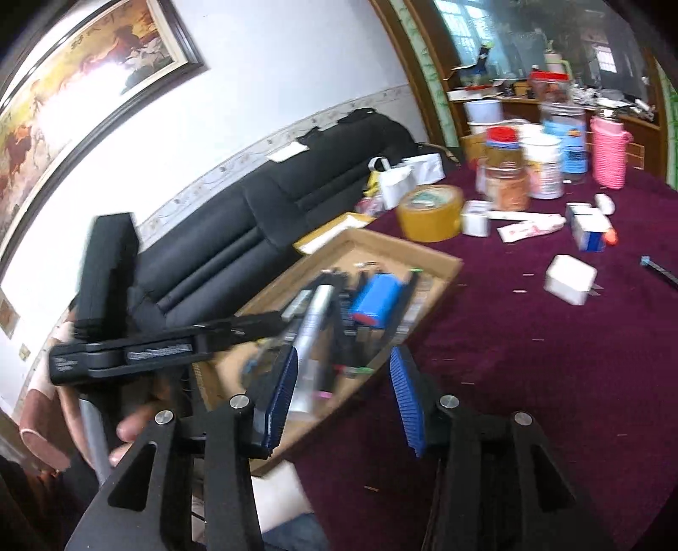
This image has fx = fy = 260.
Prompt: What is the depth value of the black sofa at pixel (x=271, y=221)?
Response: 1117 mm.

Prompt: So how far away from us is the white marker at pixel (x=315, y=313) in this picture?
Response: 283 mm.

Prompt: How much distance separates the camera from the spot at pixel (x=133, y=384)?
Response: 123 mm.

